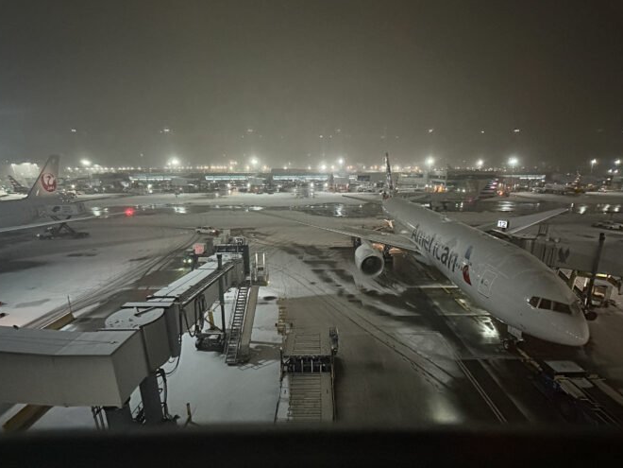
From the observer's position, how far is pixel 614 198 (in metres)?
73.1

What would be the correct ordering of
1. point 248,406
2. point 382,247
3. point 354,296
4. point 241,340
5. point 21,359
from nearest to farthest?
point 21,359 → point 248,406 → point 241,340 → point 354,296 → point 382,247

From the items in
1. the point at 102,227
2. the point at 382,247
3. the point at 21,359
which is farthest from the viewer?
the point at 102,227

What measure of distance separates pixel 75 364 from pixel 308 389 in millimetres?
8368

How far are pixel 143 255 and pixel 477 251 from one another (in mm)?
28503

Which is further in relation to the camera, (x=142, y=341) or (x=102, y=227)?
(x=102, y=227)

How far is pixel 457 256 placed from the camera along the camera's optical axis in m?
17.0

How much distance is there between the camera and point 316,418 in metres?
10.6

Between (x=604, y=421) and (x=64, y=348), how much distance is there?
14.2 meters

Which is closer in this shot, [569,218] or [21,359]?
[21,359]

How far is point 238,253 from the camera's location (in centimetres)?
1420

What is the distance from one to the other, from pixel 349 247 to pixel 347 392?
22916 mm

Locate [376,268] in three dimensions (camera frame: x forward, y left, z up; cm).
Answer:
(2121, -422, -229)

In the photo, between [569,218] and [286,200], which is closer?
[569,218]

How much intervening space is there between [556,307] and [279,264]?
20.4 m

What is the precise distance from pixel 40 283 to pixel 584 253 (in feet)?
137

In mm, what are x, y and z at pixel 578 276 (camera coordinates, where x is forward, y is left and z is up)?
(22682, -18817, -3015)

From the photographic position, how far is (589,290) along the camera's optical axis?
17535mm

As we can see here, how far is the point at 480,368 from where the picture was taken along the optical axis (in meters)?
13.3

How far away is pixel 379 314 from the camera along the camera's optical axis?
18459mm

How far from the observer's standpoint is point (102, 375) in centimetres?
517

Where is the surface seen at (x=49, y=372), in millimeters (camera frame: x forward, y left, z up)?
(5027, 3995, -2127)

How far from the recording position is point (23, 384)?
16.6 ft
